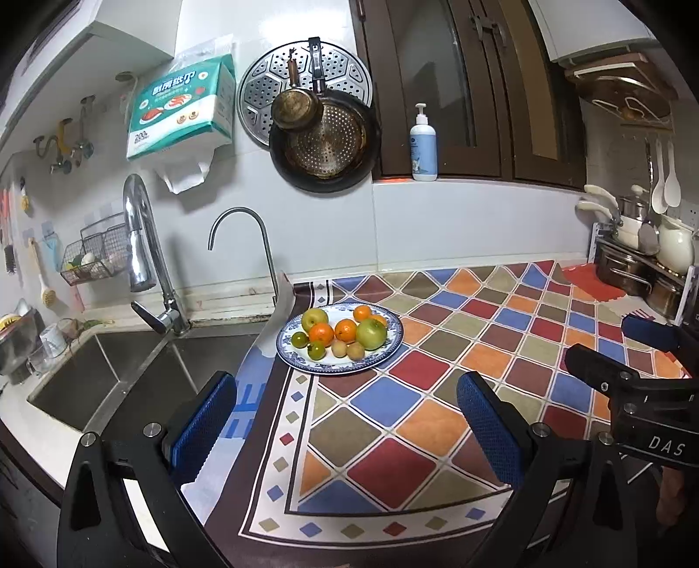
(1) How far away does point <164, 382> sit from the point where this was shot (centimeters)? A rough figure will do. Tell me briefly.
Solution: The range from the camera to point <164, 382> is 41 centimetres.
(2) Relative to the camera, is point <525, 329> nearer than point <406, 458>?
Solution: no
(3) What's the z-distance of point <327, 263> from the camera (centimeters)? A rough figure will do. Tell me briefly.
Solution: Point <327, 263> is at a depth of 62 centimetres.
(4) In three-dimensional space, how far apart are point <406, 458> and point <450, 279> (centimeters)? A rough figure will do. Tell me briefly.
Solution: The real-world distance between point <406, 458> and point <450, 279> is approximately 45 centimetres.
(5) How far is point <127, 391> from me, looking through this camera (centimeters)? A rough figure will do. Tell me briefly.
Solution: From the lens, point <127, 391> is about 37 centimetres away.
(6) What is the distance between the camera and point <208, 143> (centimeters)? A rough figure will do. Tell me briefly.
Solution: Point <208, 143> is at a depth of 41 centimetres.
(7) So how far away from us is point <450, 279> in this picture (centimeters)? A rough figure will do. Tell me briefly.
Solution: Point <450, 279> sits 60 centimetres from the camera.
